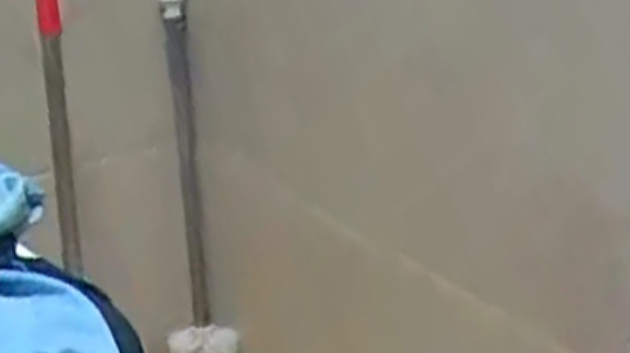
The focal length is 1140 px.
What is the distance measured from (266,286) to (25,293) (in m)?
0.739

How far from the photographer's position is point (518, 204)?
3.005 ft

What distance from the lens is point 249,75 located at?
4.107 feet

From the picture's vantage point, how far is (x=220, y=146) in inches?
49.78

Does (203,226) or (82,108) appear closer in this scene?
(82,108)

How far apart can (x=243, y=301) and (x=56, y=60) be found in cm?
40.1

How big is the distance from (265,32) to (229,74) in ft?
0.202

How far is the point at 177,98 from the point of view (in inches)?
48.03

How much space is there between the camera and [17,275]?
607 millimetres

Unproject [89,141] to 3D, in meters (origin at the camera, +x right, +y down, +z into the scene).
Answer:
(-0.239, -0.037, 1.201)

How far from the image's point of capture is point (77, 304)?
587mm

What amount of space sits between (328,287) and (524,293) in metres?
0.445

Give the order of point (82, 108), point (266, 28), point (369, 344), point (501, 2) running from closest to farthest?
point (501, 2)
point (82, 108)
point (266, 28)
point (369, 344)

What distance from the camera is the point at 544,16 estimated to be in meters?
0.848

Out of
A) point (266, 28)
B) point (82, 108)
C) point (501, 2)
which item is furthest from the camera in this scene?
point (266, 28)

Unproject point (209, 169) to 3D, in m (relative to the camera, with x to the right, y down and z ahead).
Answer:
(-0.117, -0.008, 1.258)

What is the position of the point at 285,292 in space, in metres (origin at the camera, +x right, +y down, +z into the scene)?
(-0.035, 0.136, 1.335)

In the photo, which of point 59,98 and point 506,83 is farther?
point 59,98

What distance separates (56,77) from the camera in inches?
42.41

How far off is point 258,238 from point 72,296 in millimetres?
722

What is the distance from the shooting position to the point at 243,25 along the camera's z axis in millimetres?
1228

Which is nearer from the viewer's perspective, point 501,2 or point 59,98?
point 501,2

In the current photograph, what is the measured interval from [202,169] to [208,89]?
8.9 centimetres
